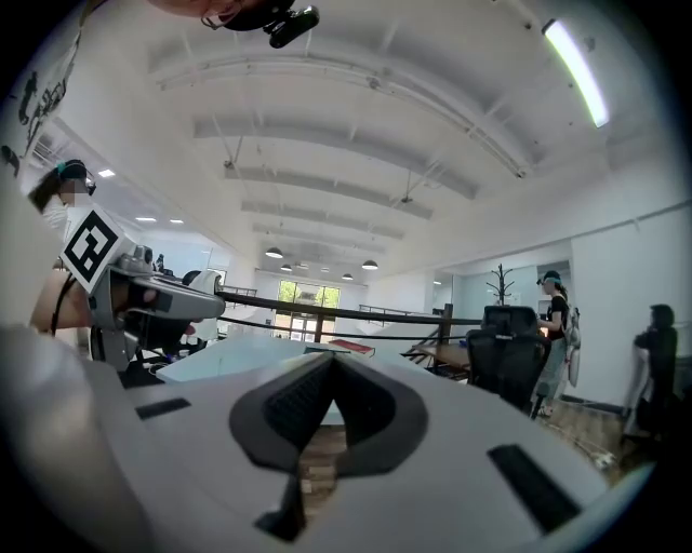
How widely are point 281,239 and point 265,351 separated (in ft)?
18.80

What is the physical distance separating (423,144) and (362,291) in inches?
203.29

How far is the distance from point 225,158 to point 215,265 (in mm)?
3332

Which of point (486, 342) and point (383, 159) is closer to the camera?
point (486, 342)

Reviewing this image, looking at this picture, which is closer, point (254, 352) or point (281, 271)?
point (254, 352)

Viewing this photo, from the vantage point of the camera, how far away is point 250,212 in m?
4.47

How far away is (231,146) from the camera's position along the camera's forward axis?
2.20 meters

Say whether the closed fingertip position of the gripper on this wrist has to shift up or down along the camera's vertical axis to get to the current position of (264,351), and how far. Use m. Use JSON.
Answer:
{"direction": "down", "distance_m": 0.389}

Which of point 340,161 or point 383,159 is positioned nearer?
point 383,159

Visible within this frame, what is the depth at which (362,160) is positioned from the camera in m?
2.75

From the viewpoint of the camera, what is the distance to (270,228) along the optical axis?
213.58 inches

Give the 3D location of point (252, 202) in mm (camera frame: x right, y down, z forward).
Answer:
(-2580, -2141, 4219)

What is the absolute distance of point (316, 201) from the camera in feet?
13.97

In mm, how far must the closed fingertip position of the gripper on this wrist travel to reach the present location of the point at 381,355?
1089

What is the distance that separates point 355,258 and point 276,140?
484.1 centimetres

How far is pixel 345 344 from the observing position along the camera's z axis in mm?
1057

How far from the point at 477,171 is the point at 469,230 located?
1.32 metres

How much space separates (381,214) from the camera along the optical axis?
452.1cm

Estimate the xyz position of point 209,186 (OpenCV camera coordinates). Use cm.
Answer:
(-300.3, -204.4, 286.3)

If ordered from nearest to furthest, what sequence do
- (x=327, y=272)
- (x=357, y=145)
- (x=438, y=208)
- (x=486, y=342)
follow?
(x=486, y=342)
(x=357, y=145)
(x=438, y=208)
(x=327, y=272)

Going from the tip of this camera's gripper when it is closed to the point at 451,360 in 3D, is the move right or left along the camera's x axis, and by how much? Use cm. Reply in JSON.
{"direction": "right", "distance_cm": 84.6}

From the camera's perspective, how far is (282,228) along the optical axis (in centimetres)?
555.3

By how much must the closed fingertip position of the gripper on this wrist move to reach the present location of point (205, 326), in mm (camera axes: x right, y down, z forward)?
(-877, 283, 764)

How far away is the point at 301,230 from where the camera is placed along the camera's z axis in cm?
569.0

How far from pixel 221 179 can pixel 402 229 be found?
544.2 centimetres

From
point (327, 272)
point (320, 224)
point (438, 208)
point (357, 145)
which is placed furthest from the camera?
point (327, 272)

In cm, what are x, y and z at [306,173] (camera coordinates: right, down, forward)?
(-77.0, -230.2, 329.1)
